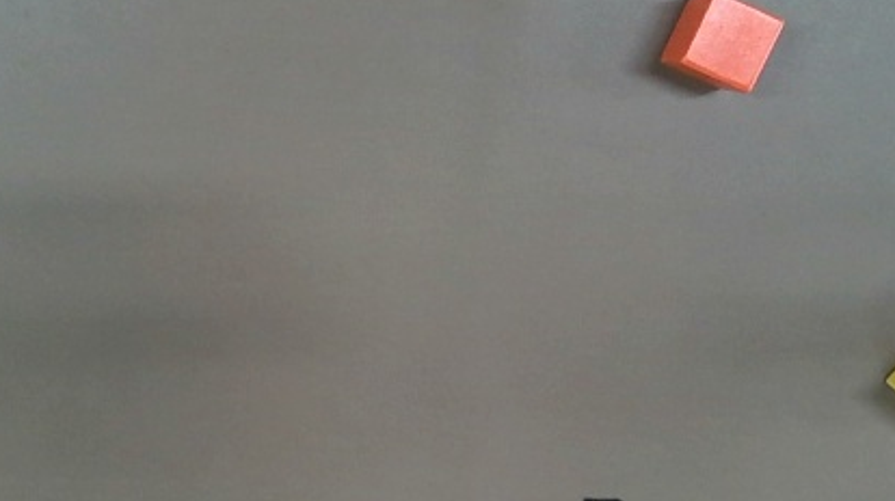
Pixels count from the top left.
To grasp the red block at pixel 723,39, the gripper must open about 5.9 centimeters.
